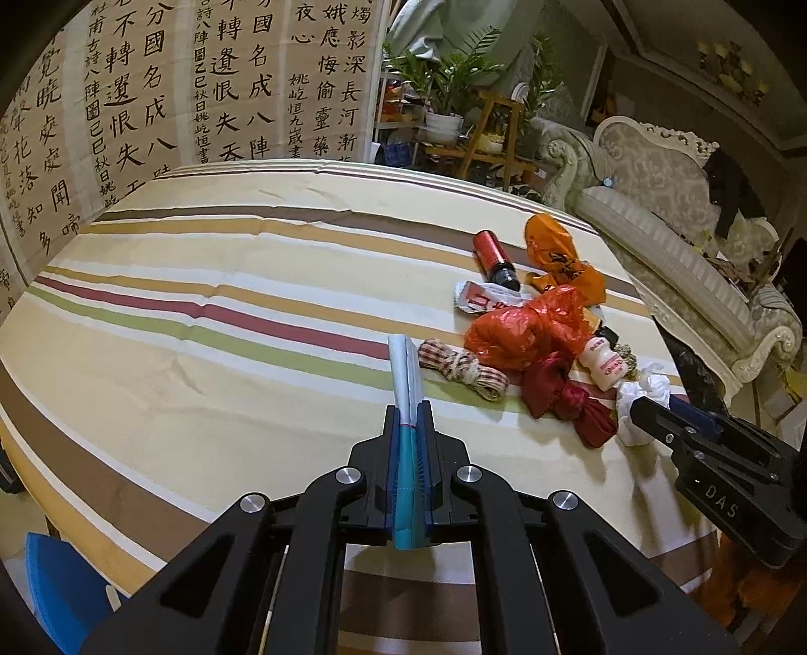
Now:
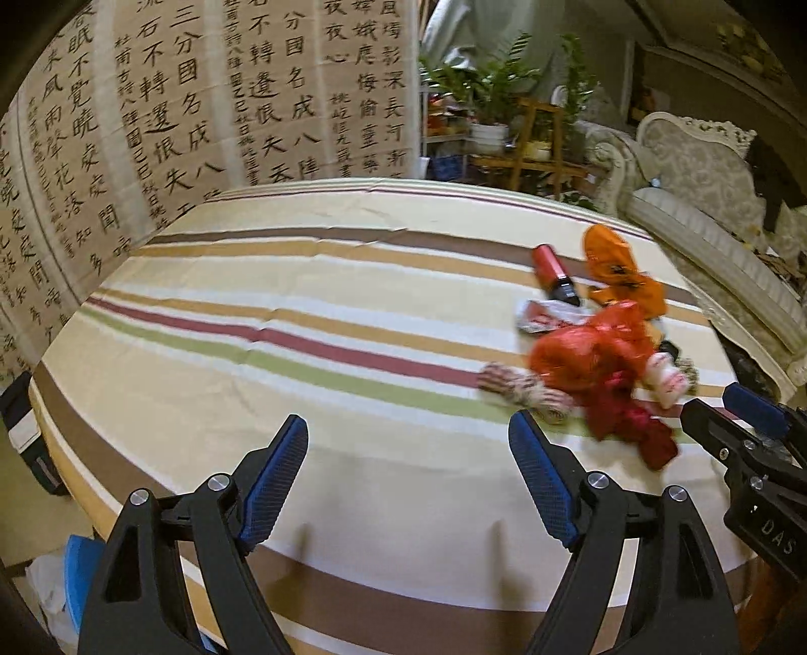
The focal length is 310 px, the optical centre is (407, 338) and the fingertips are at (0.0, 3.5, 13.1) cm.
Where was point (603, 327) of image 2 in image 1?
[540, 310]
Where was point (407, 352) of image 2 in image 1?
[347, 329]
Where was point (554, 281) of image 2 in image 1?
[494, 265]
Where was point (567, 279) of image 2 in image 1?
[506, 264]
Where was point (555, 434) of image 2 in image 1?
[491, 411]
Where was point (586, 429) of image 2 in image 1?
[523, 407]
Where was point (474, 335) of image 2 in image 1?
[412, 314]
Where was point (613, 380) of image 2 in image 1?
[549, 360]
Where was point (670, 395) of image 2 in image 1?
[608, 377]
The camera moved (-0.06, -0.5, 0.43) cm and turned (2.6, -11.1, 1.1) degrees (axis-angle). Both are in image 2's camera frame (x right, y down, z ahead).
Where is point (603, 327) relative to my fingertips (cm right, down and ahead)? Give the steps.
Match in image 1: (540, 310)
Lens distortion: too large to triangulate
Depth ≈ 15.7 cm
Right of the camera ≈ 11.7 cm
Down from the camera ≈ -0.6 cm
From the fingertips = (right, down, depth) - fingertips = (11.7, -0.6, 15.7) - (0.0, 3.5, 13.1) = (11.7, -4.1, 2.6) cm
Would closing now pinch that exact spot? no
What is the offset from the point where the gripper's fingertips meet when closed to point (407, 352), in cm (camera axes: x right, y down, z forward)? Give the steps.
Match in image 1: (347, 329)
Lens distortion: small
Without the rotation = (347, 329) rotated by (-2.6, 11.1, -1.1) degrees = (408, 344)
Shift in y = 344 - 352 = -8 px, too small to triangulate
Depth ≈ 18.9 cm
Right of the camera = (x - centre x) * depth / focal length = (407 - 407) * 18.9 / 310 = 0.0 cm
Down from the camera = (y - centre y) * depth / focal length = (352 - 338) * 18.9 / 310 = 0.9 cm
From the fingertips = (right, down, depth) - fingertips = (0.0, 0.9, 18.9) - (0.0, 3.5, 13.1) = (0.0, -2.6, 5.8) cm
Would closing now pinch that exact spot? no
